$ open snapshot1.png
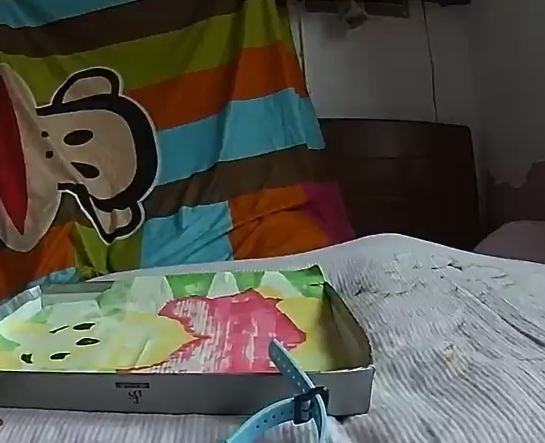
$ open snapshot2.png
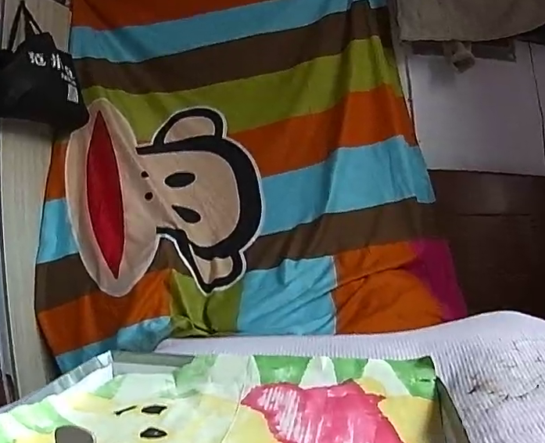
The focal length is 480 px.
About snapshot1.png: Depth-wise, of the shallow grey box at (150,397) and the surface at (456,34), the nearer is the shallow grey box at (150,397).
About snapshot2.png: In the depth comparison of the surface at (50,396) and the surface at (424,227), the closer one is the surface at (50,396).
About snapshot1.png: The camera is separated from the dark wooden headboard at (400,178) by 1.80 meters.
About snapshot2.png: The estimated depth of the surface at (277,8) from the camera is 1.77 meters.
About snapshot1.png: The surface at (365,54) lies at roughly 1.83 meters from the camera.
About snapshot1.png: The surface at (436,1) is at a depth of 1.81 meters.
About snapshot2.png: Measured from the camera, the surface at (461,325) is 0.55 meters away.
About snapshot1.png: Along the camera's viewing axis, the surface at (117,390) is 0.29 meters out.
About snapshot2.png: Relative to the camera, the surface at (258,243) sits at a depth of 1.52 meters.
